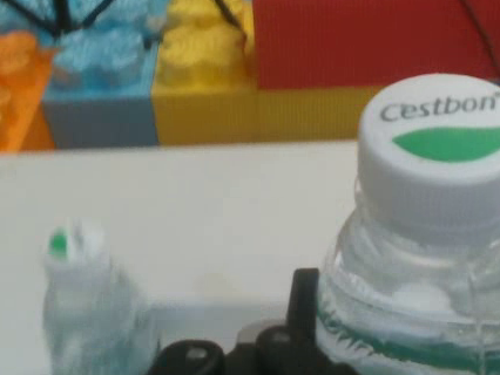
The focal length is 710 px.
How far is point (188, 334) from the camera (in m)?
0.49
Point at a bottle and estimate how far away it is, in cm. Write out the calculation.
Pixel: (100, 326)
Opposite edges: (45, 337), (154, 316)
Apparent size = sqrt((154 - 45)^2 + (337 - 316)^2) = 111 px
Real size ≈ 5.9 cm
Depth = focal length * real size / apparent size = 710 * 5.9 / 111 = 37.7 cm
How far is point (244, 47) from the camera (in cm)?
103.8
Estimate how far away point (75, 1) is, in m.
1.15
